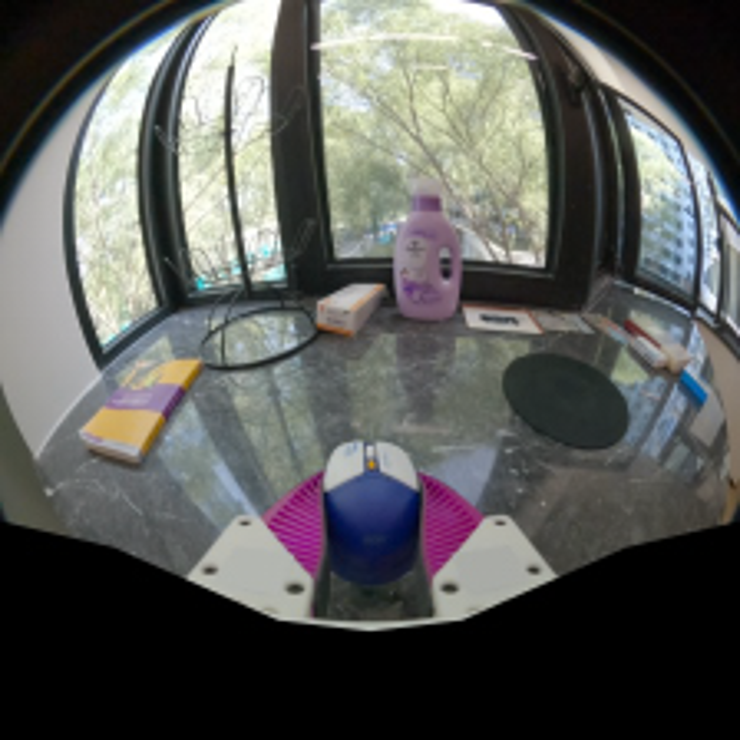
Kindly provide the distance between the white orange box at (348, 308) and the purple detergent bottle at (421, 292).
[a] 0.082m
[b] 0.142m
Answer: b
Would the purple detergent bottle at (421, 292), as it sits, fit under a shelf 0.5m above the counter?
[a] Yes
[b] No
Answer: a
